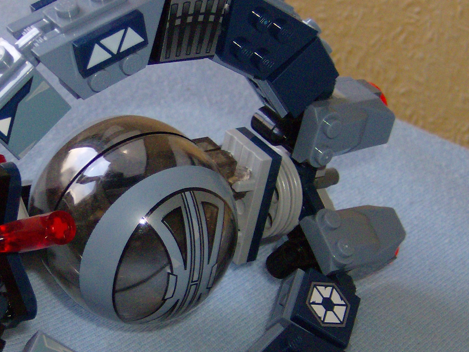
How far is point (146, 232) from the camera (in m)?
0.242
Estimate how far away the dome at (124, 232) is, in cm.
26.6
